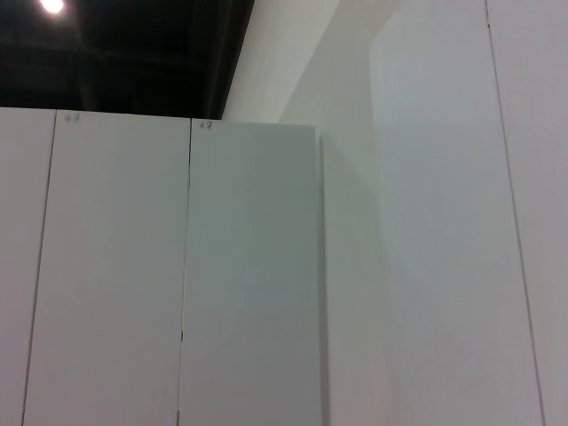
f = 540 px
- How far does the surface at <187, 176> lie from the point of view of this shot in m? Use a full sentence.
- The surface at <187, 176> lies at roughly 1.41 m from the camera.
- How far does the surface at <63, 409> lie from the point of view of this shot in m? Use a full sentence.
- The surface at <63, 409> lies at roughly 1.23 m from the camera.
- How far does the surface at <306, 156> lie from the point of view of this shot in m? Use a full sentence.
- The surface at <306, 156> lies at roughly 1.42 m from the camera.
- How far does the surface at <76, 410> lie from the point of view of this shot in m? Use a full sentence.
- The surface at <76, 410> lies at roughly 1.23 m from the camera.
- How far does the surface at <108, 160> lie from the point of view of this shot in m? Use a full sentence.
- The surface at <108, 160> lies at roughly 1.42 m from the camera.
